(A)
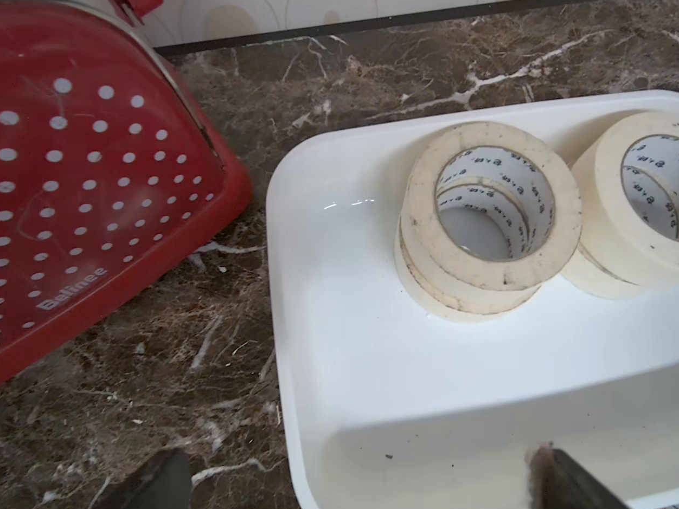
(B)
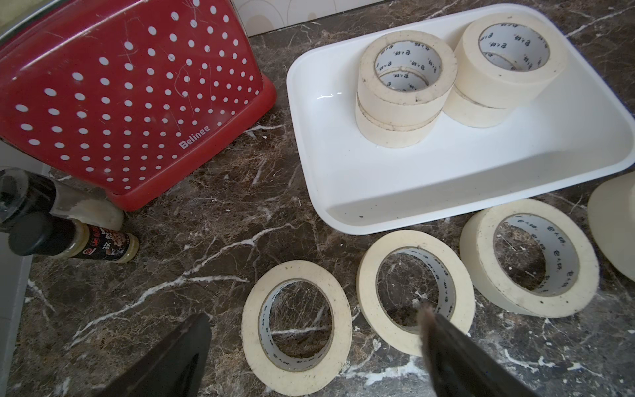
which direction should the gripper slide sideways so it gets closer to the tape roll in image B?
right

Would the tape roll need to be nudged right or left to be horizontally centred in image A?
left

